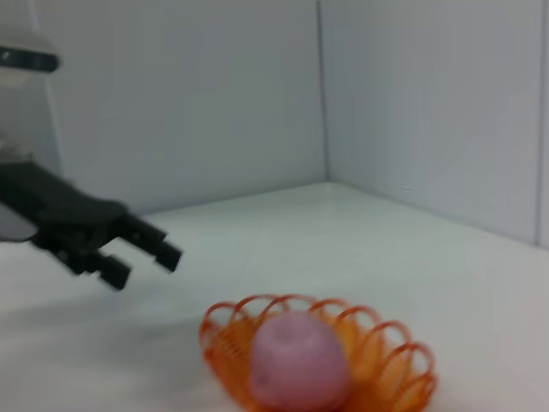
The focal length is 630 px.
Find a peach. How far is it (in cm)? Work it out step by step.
Pixel: (298, 364)
Endpoints: (250, 363), (348, 363)
Apparent size = 348 - 250 = 98 px
Actual size ≈ 5.8 cm
Distance = focal length · actual size / apparent size = 630 · 5.8 / 98 = 37.3 cm
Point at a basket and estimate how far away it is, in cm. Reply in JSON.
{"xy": [387, 409], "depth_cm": 37.0}
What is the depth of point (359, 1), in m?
0.844
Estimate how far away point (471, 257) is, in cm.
63.0
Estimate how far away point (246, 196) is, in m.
0.955
